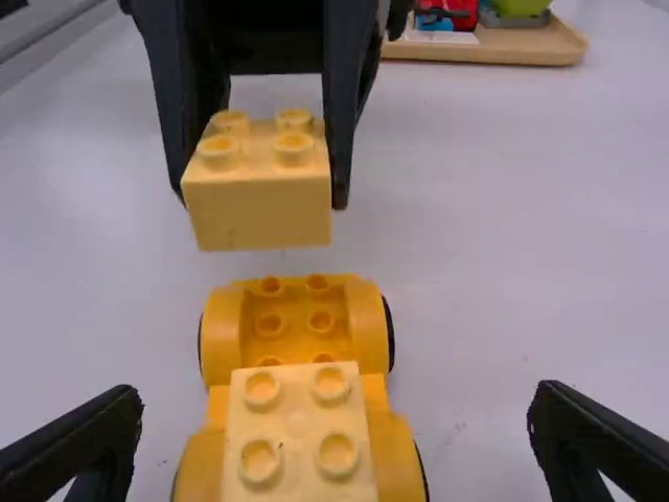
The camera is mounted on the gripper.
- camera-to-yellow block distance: 3.6 inches.
